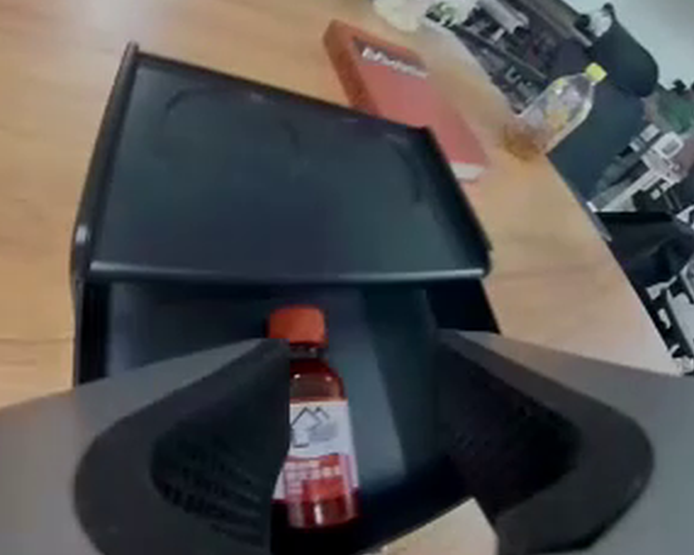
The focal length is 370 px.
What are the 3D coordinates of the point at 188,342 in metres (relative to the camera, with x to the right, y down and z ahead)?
(-0.086, 0.039, 0.204)

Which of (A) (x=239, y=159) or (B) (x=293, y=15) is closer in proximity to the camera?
(A) (x=239, y=159)

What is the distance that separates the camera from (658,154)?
7.997 feet

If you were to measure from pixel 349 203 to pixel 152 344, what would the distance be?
0.138 metres

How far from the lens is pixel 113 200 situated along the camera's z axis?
5.74 inches

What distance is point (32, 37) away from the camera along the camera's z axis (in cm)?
21.0

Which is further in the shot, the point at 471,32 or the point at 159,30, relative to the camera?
the point at 471,32

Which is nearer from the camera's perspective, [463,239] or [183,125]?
[183,125]

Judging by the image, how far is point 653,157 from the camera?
2.299 m

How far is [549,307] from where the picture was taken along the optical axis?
0.417 meters

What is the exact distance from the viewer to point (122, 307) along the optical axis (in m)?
0.190

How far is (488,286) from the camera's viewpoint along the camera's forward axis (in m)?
0.379

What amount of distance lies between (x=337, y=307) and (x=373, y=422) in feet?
0.257

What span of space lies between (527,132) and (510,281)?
0.340m

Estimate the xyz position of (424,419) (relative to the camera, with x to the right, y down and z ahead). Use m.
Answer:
(0.052, 0.100, 0.260)

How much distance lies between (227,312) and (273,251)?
0.206 feet

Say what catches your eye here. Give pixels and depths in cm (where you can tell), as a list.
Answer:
- small bottle [312,432]
- black box [266,227]: 18.6 cm

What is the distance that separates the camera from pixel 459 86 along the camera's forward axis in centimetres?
64.2
